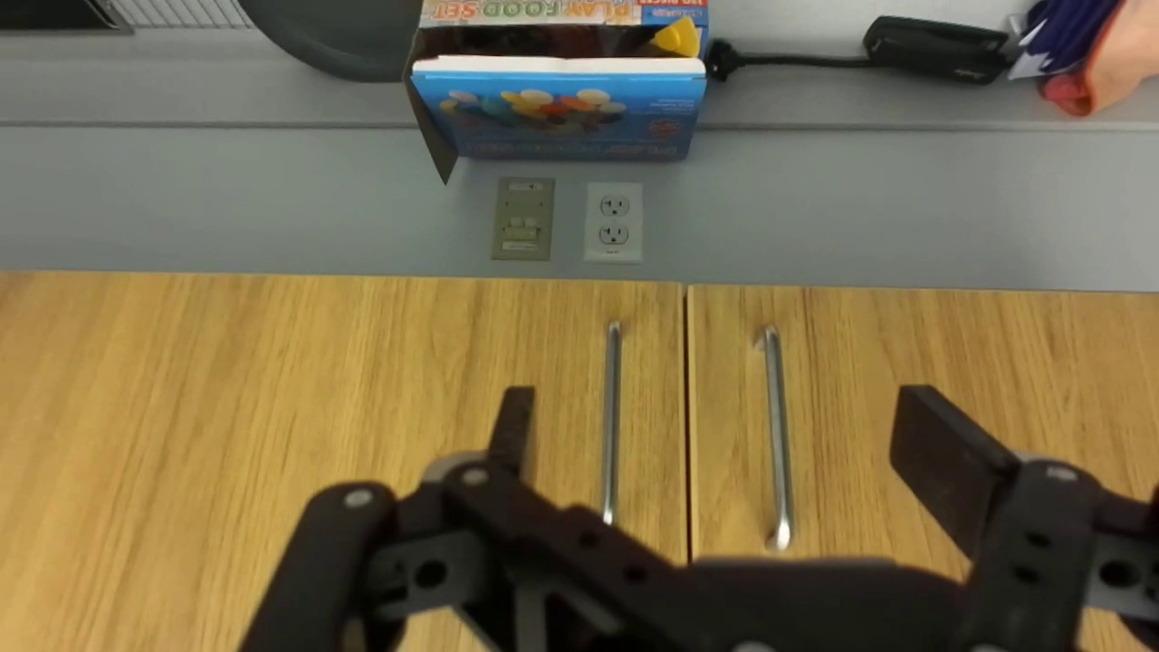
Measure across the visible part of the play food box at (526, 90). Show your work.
Real size ≈ 29.4 cm
Edges: (407, 90), (704, 90)
Size in pixels = 704 − 407 = 297 px
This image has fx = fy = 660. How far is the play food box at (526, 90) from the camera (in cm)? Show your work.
Distance from the camera = focal length × real size ÷ size in pixels = 660 × 29.4 ÷ 297 = 65.3 cm
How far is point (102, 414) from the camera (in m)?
0.36
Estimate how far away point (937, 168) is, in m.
0.83
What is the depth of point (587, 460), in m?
0.34
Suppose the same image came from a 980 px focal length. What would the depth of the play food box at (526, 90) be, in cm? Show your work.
Distance from the camera = focal length × real size ÷ size in pixels = 980 × 29.4 ÷ 297 = 97.0 cm
